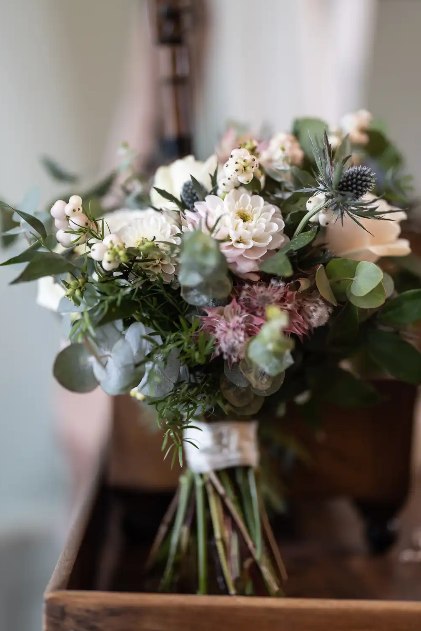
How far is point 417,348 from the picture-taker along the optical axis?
522 millimetres

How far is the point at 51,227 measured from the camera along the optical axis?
0.55 metres

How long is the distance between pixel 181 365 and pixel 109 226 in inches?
4.7

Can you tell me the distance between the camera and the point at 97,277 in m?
0.42

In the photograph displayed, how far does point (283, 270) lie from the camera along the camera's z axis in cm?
38

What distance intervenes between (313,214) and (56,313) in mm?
230

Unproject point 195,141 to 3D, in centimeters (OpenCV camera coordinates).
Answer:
(-2, -25, 90)

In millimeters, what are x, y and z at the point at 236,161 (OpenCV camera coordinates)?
(17, -102, 418)

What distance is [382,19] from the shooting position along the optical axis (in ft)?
6.26

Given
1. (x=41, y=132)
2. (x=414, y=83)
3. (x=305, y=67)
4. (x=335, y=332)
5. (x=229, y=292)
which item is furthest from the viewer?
(x=414, y=83)

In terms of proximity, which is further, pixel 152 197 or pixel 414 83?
pixel 414 83

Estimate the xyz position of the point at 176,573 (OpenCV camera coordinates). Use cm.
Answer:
(-3, 22, 53)

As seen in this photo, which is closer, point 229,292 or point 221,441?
point 229,292

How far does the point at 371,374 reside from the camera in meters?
0.75

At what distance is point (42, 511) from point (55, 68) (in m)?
0.96

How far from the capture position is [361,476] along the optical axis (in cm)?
66

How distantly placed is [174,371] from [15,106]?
3.49ft

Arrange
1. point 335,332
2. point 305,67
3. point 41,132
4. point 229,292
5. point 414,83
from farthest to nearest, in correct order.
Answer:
1. point 414,83
2. point 41,132
3. point 305,67
4. point 335,332
5. point 229,292

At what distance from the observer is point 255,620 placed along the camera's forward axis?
1.42ft

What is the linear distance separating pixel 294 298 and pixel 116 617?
253mm

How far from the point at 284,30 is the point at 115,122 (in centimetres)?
43

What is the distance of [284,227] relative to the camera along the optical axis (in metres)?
0.43

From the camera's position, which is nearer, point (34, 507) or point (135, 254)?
point (135, 254)
